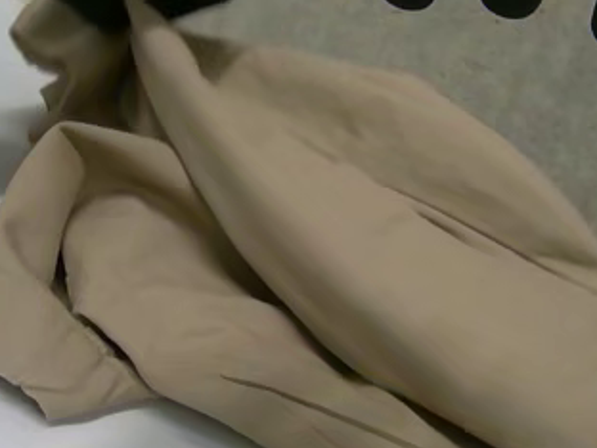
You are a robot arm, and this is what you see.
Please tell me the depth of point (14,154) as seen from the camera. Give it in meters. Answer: Point (14,154) sits about 0.416 m away.
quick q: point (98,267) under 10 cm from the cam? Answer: No.
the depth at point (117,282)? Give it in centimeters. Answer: I'd say 29.9 cm.
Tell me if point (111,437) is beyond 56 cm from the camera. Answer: No.
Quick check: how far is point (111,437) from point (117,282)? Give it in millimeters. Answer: It's about 69 mm.
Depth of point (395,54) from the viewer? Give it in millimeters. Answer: It's 710 mm away.
